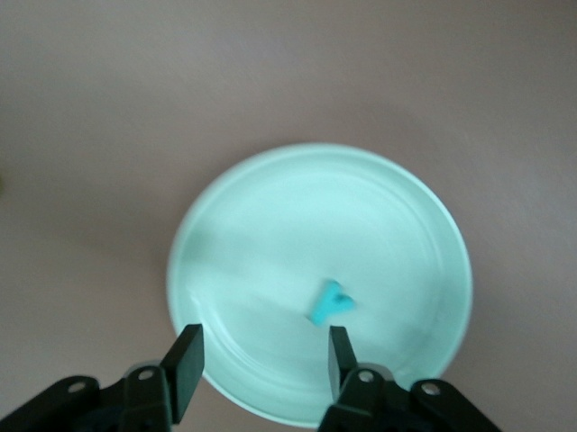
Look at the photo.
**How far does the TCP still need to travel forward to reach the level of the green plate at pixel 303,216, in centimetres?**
Approximately 8.2 centimetres.

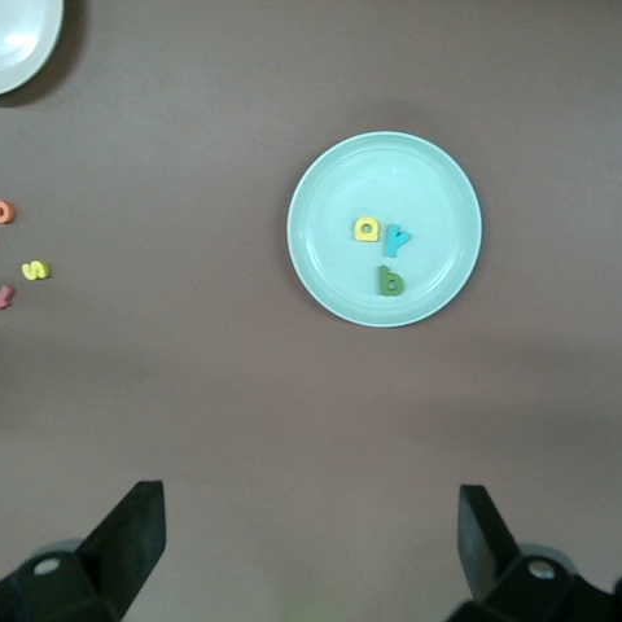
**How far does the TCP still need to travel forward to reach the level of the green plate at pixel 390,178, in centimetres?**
Approximately 37.8 centimetres.

